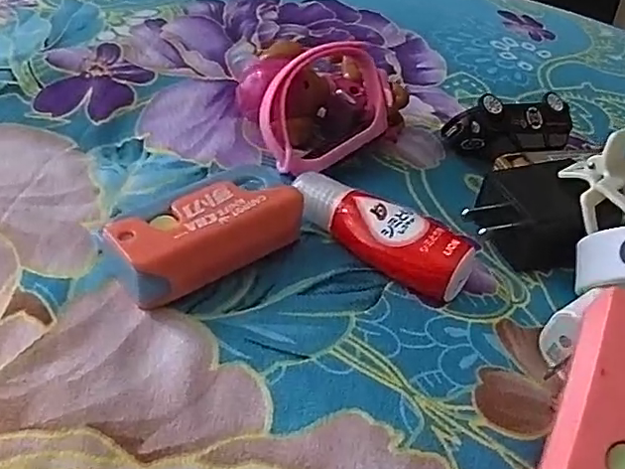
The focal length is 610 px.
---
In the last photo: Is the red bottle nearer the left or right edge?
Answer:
right
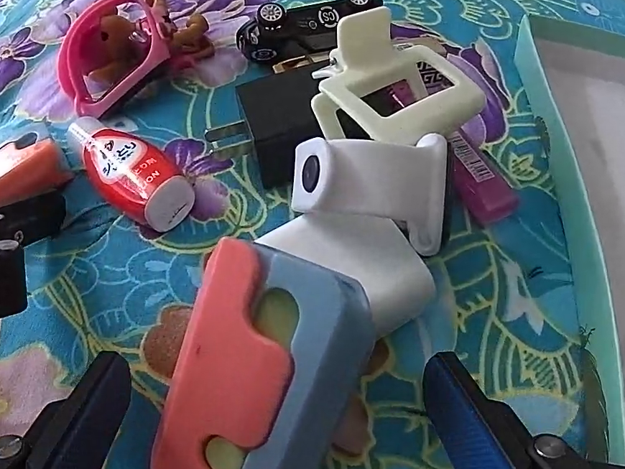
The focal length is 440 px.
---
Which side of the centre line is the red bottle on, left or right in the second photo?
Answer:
left
